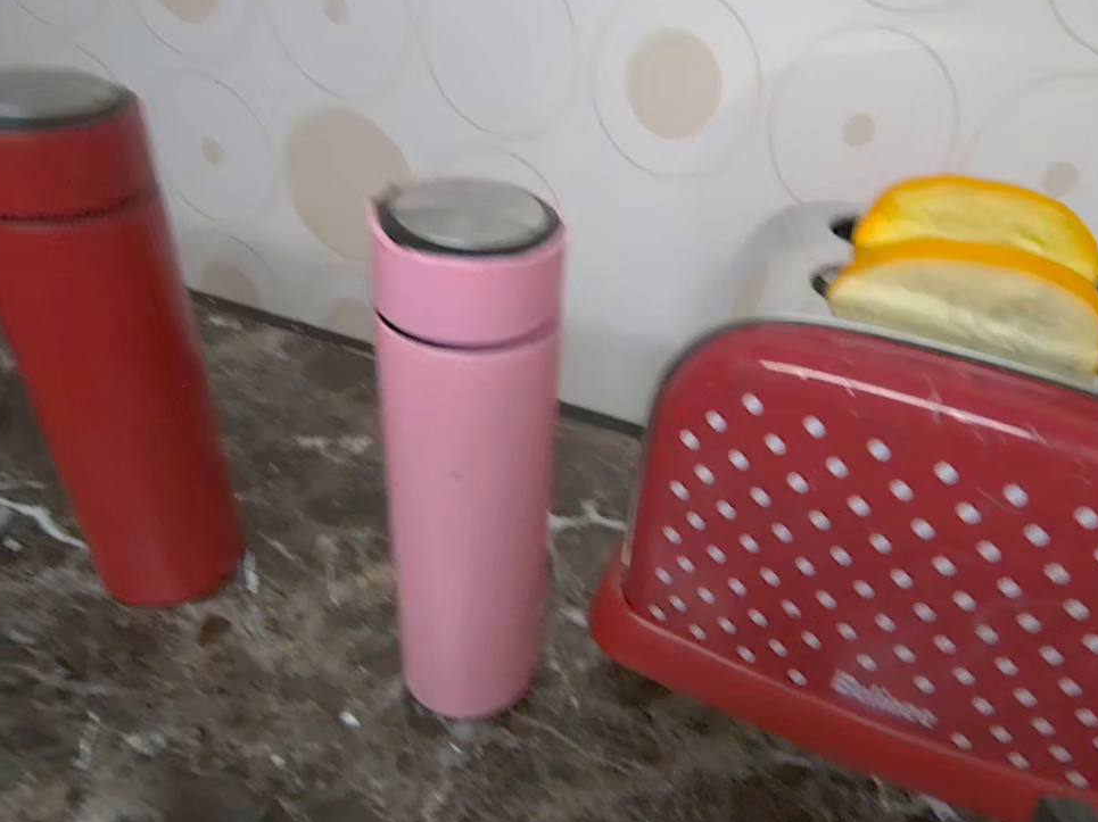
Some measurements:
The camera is 33 cm above the counter.
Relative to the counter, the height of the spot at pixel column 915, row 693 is 6 cm.
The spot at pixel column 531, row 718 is 0 cm above the counter.
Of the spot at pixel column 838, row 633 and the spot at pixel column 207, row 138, the spot at pixel column 838, row 633 is lower.
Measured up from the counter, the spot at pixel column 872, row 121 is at 21 cm.
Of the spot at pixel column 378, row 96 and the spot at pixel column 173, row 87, the spot at pixel column 173, row 87 is lower.
